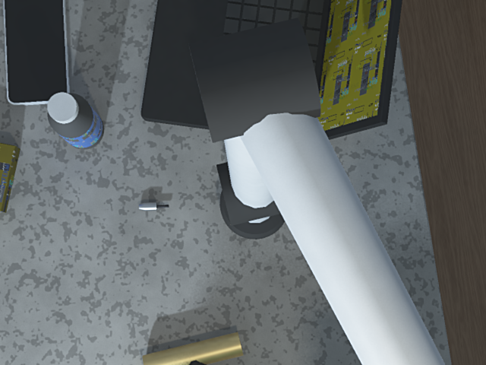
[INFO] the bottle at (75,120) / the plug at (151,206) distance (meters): 0.155
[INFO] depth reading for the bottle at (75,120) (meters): 1.048
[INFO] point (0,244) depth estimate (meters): 1.156
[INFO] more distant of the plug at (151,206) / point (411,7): point (411,7)
